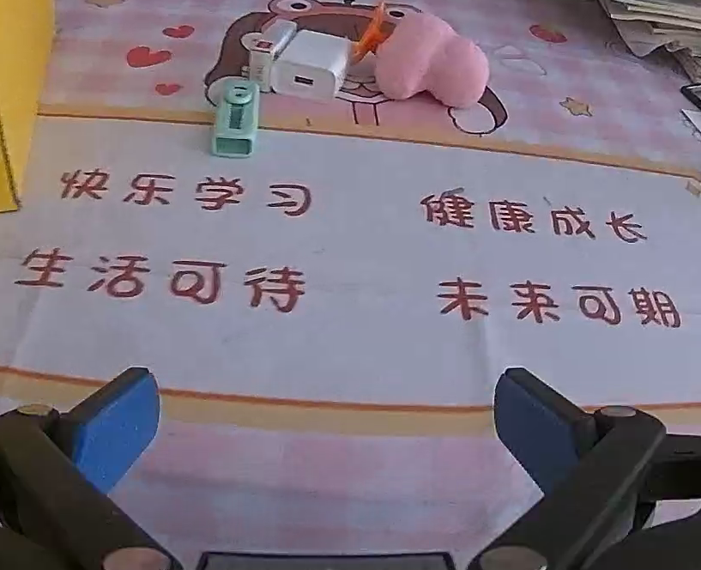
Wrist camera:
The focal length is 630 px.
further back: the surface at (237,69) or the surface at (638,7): The surface at (638,7).
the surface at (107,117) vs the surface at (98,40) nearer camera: The surface at (107,117).
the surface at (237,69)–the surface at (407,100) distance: 12.3 centimetres.
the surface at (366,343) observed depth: 28.3 centimetres.
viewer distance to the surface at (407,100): 43.1 centimetres.
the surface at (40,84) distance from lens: 38.1 centimetres.
